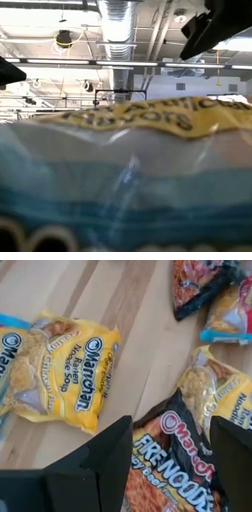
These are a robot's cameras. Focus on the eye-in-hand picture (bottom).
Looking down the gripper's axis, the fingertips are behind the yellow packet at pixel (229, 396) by 5.8in.
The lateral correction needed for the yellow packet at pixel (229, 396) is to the right.
